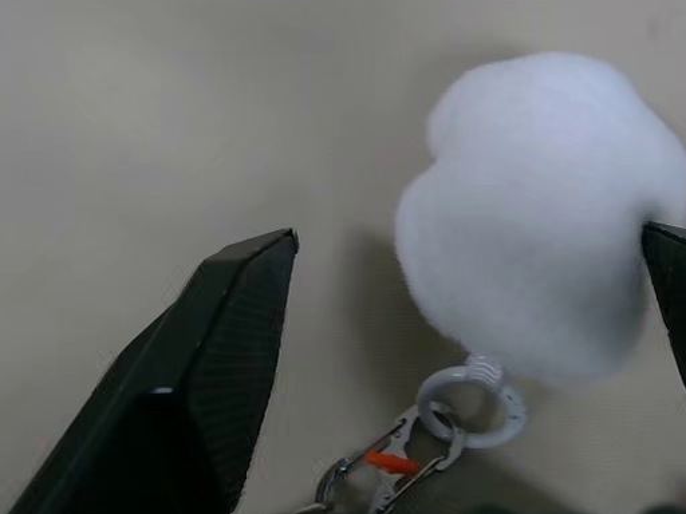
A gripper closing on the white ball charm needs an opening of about 4.1 cm.
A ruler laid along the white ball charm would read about 6.1 cm.
